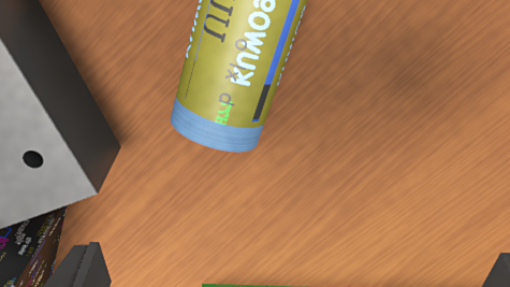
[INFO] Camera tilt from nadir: 24 deg
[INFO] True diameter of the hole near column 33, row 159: 10mm
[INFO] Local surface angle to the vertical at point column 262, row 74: 59 deg
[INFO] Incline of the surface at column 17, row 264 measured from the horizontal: 90 deg
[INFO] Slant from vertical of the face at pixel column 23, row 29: 0 deg
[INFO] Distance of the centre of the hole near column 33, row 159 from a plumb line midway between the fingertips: 123mm
